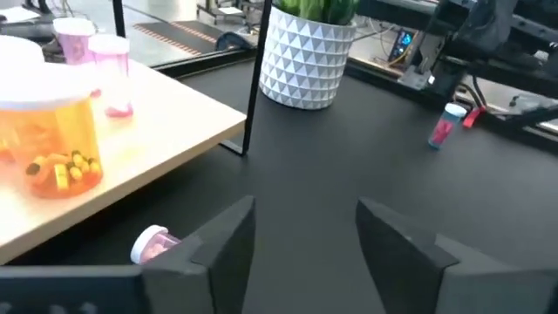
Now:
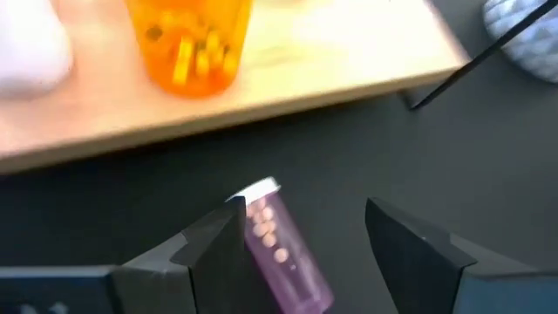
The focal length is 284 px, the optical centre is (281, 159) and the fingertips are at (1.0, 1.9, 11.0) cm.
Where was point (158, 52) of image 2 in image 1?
[40, 180]
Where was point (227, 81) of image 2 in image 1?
[99, 176]
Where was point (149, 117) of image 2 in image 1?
[50, 214]
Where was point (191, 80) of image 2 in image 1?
[72, 184]
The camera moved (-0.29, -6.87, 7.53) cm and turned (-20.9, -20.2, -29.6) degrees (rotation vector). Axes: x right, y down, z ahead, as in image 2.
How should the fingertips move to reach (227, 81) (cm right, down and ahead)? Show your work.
Same point in image 1: (99, 176)
Lens distortion: small
With the camera's turn undone = (99, 176) rotated by (20.9, 20.2, 29.6) degrees = (245, 13)
Parallax in y = 13 - 81 = -68 px
Pixels from centre = 13 - 159 = -146 px
Depth = (focal length * move down - pixels from centre * move ahead) / parallax = (284 * (-6.87) - (-146) * 7.53) / (-68) = (-1951.08 - (-1099.38)) / (-68) = -851.7 / (-68) = 12.5 cm
Right of the camera = (x - centre x) * depth / focal length = (227 - 281) * 12.5 / 284 = -2.4 cm
Down from the camera = (y - centre y) * depth / focal length = (81 - 159) * 12.5 / 284 = -3.4 cm
From the fingertips = (right, down, depth) - fingertips = (-2.4, -3.4, 12.5) - (1.0, 1.9, 11.0) = (-3.4, -5.3, 1.5) cm
Is that point where the fingertips would close? no
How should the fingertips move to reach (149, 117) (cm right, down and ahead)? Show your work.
Same point in image 1: (50, 214)
Lens distortion: small
With the camera's turn undone = (50, 214) rotated by (20.9, 20.2, 29.6) degrees = (200, 29)
Parallax in y = 29 - 117 = -88 px
Pixels from centre = 29 - 159 = -130 px
Depth = (focal length * move down - pixels from centre * move ahead) / parallax = (284 * (-6.87) - (-130) * 7.53) / (-88) = (-1951.08 - (-978.9)) / (-88) = -972.18 / (-88) = 11.0 cm
Right of the camera = (x - centre x) * depth / focal length = (149 - 281) * 11.0 / 284 = -5.1 cm
Down from the camera = (y - centre y) * depth / focal length = (117 - 159) * 11.0 / 284 = -1.6 cm
From the fingertips = (right, down, depth) - fingertips = (-5.1, -1.6, 11.0) - (1.0, 1.9, 11.0) = (-6.1, -3.5, 0.0) cm
Is that point where the fingertips would close? no
